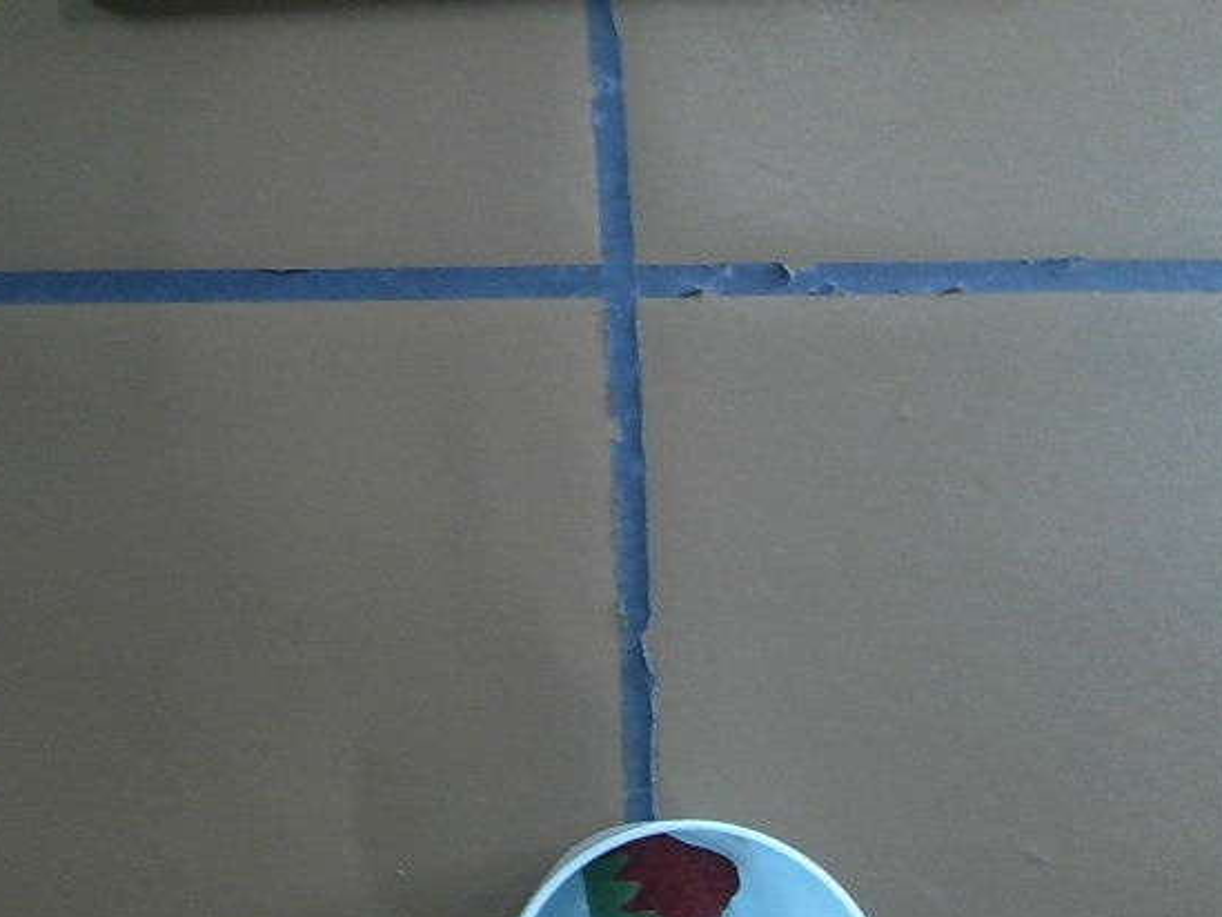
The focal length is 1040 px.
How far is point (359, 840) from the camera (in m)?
0.28
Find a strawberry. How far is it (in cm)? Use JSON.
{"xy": [666, 900], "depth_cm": 25.6}
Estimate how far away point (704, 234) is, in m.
0.30
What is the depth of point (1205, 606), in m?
0.29
